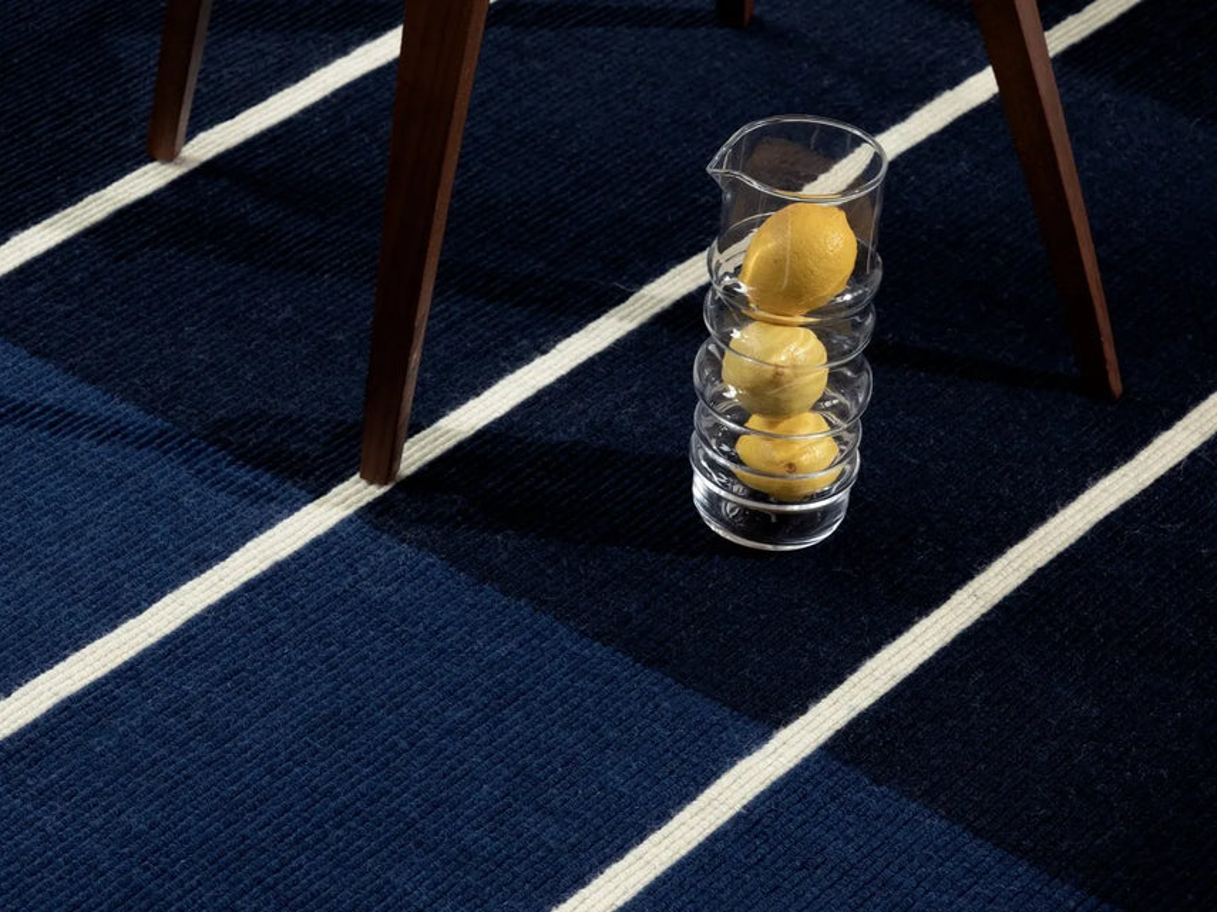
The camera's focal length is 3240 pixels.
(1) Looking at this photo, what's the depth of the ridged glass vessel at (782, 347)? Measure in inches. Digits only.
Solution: 67.2
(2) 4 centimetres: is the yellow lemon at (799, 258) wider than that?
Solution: Yes.
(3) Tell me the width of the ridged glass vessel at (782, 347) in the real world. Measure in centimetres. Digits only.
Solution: 8.7
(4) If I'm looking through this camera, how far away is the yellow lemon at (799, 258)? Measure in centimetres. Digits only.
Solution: 167.1
